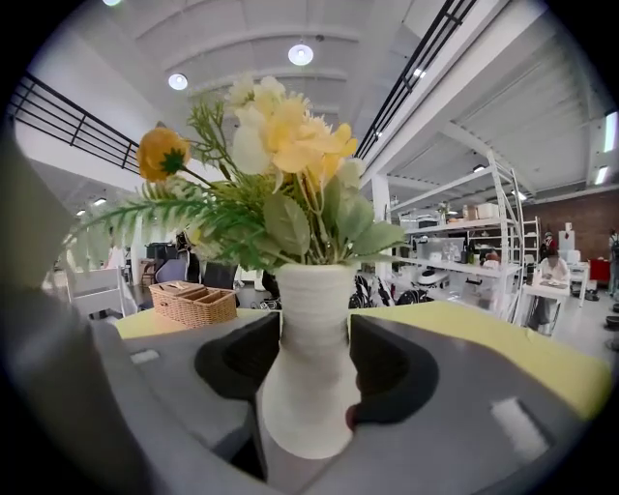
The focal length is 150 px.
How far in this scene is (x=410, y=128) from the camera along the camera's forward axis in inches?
57.27

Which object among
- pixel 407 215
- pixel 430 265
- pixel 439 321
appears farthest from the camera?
pixel 407 215

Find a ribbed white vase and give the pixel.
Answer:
(311, 358)

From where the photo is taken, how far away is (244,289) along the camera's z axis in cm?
315.0

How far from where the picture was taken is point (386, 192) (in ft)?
8.68

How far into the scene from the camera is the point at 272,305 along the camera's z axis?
206.4 cm

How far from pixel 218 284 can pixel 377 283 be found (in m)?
2.06

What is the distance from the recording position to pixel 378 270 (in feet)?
8.88

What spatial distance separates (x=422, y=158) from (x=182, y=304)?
3779 millimetres

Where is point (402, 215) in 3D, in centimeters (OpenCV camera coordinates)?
(147.4, -47.3, 214.2)

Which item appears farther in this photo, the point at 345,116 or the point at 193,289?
the point at 345,116

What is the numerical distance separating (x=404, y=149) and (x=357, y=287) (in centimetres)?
218.0

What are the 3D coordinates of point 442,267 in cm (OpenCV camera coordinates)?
(148.6, 26.4, 133.9)

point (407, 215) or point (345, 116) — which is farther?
point (345, 116)

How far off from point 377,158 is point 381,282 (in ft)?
7.59

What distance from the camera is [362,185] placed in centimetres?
332.9

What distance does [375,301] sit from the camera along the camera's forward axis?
60.28 inches

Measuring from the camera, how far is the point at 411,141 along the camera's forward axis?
1571mm
